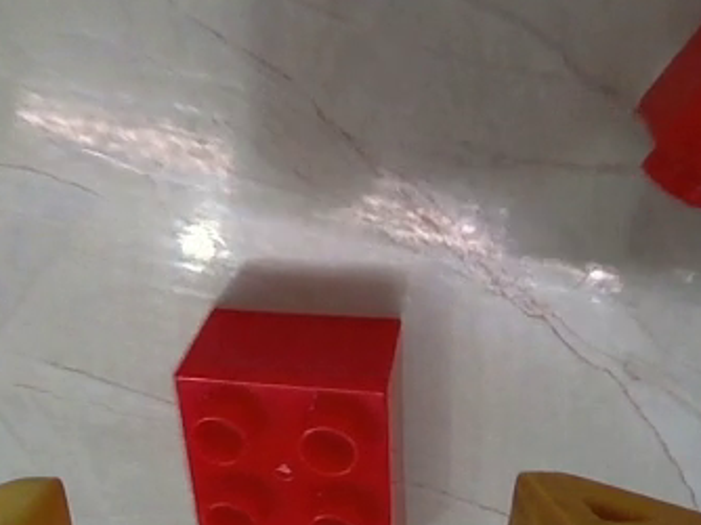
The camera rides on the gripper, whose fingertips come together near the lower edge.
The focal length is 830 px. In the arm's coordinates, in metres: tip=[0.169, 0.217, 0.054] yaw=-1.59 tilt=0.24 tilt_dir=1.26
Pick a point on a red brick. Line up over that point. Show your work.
Red brick: pixel (294, 473)
Going straight down, the gripper lands at: (327, 392)
Error right in the image ≈ -0.005 m
Error up in the image ≈ -0.014 m
Image right, in the arm's axes = (cos(yaw), sin(yaw)) = (cos(-1.59), sin(-1.59)) = (-0.019, -1.000)
Image up, in the arm's axes = (-sin(yaw), cos(yaw)) = (1.000, -0.019)
Move = error right × image right + error up × image up = -0.005 × (-0.019, -1.000) + (-0.014) × (1.000, -0.019) = (-0.014, 0.005) m
Target = tip + move = (0.169, 0.217) + (-0.014, 0.005) = (0.155, 0.222) m
Length of the move = √((-0.014)² + 0.005²) = 0.015 m
Lined up to begin with (within 0.02 m)? 0.015 < 0.02, so yes
